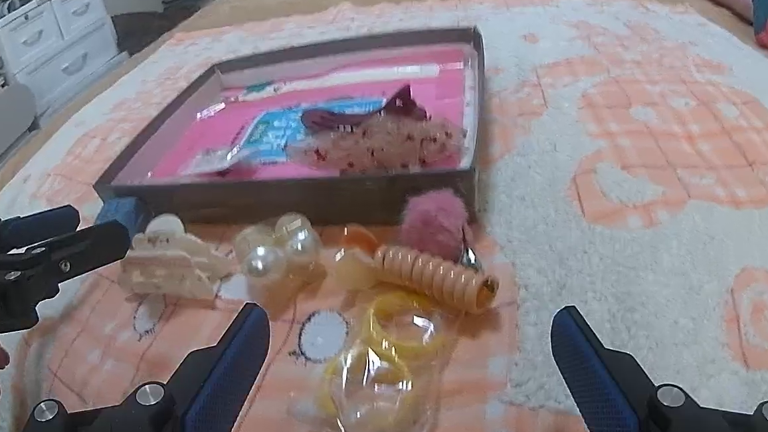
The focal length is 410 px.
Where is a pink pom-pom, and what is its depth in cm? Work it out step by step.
Location: (434, 218)
Endpoints: (426, 252), (446, 189)
Size in the image = √((446 - 426)² + (252 - 189)²) = 66 px
Real size ≈ 3.3 cm
Depth = focal length · real size / size in the image = 410 · 3.3 / 66 = 20.5 cm
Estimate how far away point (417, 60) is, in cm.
38.9
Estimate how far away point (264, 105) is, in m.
0.386
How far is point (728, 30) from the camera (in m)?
0.435
